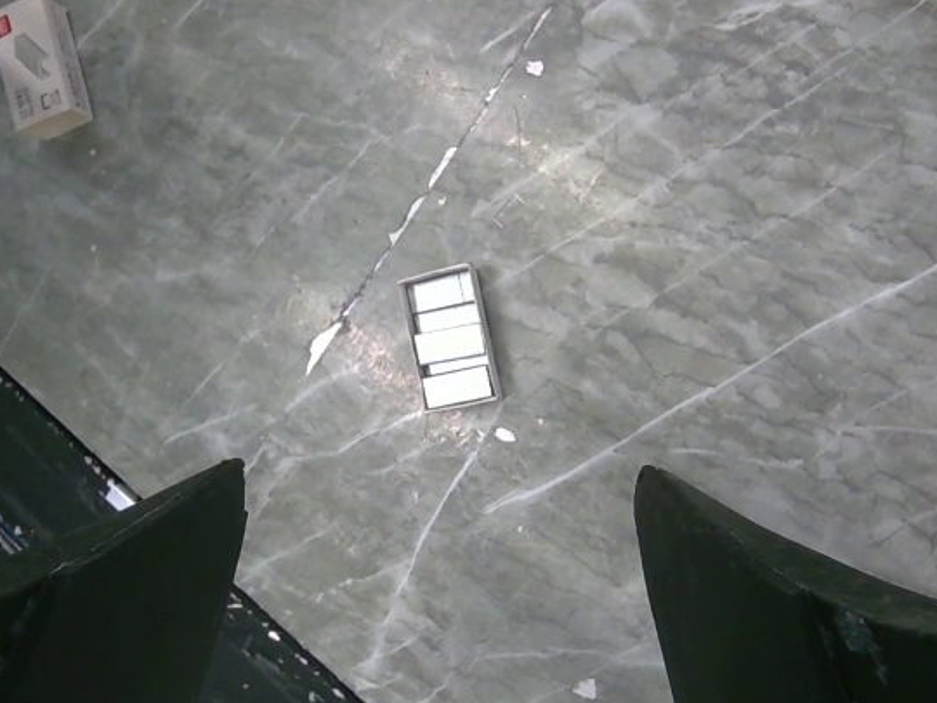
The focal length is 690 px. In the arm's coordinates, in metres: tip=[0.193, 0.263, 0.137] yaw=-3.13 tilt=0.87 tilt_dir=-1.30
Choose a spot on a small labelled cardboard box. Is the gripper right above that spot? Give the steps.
Small labelled cardboard box: pixel (30, 32)
Going straight down, the gripper lands at: (545, 430)
Offset right in the image ≈ -0.228 m
Offset up in the image ≈ 0.176 m
Image right, in the arm's axes = (cos(yaw), sin(yaw)) = (cos(-3.13), sin(-3.13)) = (-1.000, -0.012)
Image up, in the arm's axes = (-sin(yaw), cos(yaw)) = (0.012, -1.000)
Move = offset right × image right + offset up × image up = -0.228 × (-1.000, -0.012) + 0.176 × (0.012, -1.000) = (0.230, -0.173) m
New position = tip + move = (0.193, 0.263) + (0.230, -0.173) = (0.423, 0.090) m
Length of the move = √(0.230² + (-0.173)²) = 0.288 m
Lined up (within 0.02 m)? 0.288 ≥ 0.02, so no
